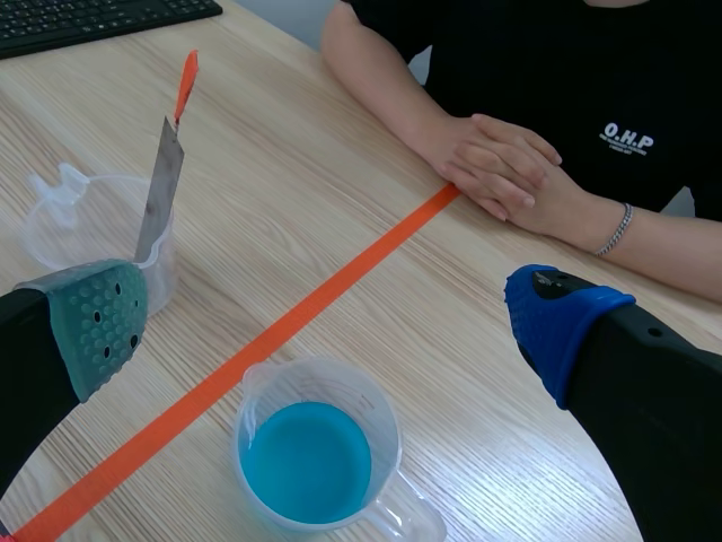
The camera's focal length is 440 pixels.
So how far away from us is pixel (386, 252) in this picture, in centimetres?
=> Maybe 45.4 cm.
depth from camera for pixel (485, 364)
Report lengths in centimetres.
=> 39.2 cm from the camera.
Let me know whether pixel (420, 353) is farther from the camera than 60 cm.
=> no
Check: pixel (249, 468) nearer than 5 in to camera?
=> no
